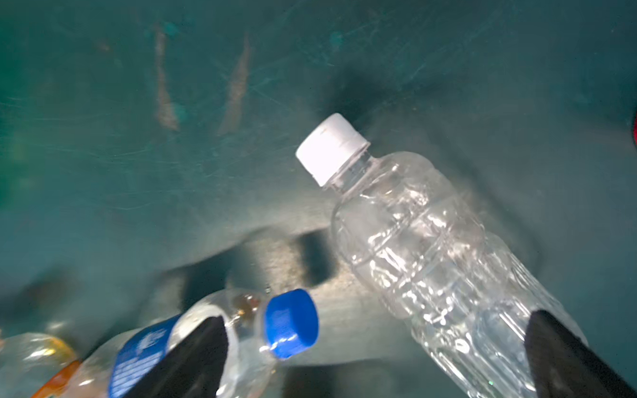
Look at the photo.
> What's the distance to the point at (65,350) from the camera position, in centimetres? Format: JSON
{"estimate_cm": 29.3}
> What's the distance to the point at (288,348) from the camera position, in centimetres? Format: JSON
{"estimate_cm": 19.0}
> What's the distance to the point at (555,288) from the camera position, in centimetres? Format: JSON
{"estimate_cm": 18.5}
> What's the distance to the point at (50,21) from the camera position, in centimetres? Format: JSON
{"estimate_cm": 20.5}
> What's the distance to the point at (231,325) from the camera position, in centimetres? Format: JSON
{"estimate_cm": 19.5}
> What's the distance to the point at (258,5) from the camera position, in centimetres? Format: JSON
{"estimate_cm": 17.1}
